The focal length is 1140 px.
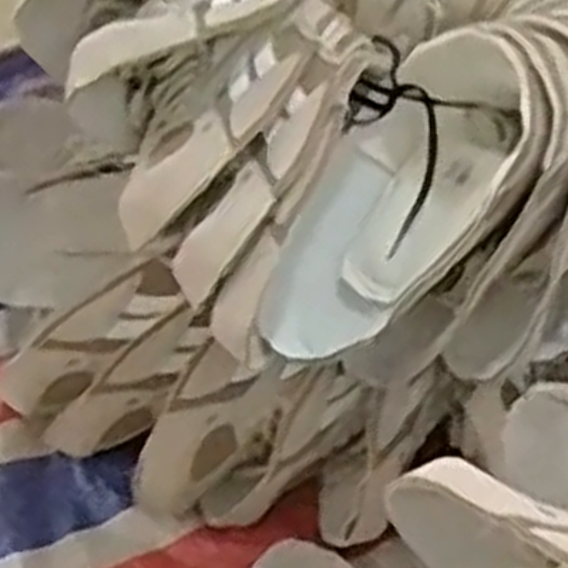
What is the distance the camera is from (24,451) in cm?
86.5

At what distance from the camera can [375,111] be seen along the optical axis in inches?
32.86

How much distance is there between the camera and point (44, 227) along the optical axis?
0.93 metres

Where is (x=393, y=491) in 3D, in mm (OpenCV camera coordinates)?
(60, 115, 624)

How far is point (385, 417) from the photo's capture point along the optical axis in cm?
80.0

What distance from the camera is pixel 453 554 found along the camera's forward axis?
64.2 centimetres

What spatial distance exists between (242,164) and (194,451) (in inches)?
8.21

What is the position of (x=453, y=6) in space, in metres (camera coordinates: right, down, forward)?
(0.132, -0.216, 0.932)

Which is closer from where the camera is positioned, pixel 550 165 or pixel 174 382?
pixel 550 165

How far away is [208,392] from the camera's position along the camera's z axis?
0.80 metres

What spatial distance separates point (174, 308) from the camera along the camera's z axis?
0.82 m

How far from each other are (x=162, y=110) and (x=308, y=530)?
1.069ft

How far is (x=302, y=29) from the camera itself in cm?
79.6

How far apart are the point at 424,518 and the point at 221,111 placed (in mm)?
294

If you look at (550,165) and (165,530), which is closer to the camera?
(550,165)

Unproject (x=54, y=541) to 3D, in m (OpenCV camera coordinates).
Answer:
(-0.172, 0.193, 0.832)

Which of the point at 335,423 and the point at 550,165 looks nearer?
the point at 550,165

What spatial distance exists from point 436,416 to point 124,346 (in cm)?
23.4

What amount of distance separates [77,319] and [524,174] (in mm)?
334

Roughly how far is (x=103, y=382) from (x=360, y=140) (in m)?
0.26

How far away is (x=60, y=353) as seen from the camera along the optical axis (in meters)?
0.83
